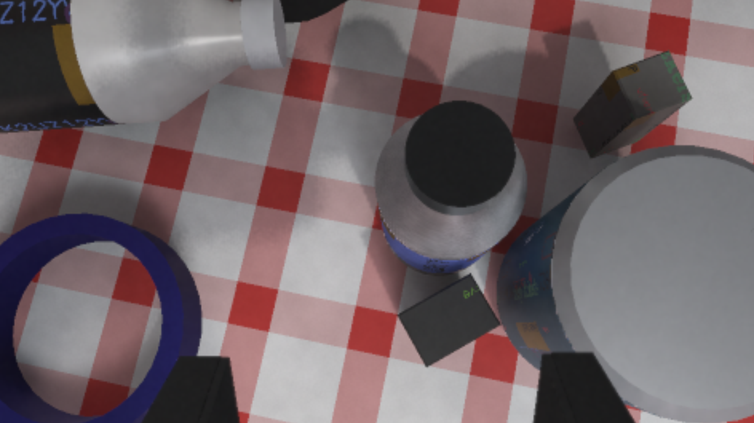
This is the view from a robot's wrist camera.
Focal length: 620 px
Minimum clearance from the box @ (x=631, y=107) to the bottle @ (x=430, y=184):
0.049m
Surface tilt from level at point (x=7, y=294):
90 deg
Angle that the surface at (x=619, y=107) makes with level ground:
90 deg
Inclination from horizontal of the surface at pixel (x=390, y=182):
62 deg
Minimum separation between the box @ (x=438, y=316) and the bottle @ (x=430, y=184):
0.004m
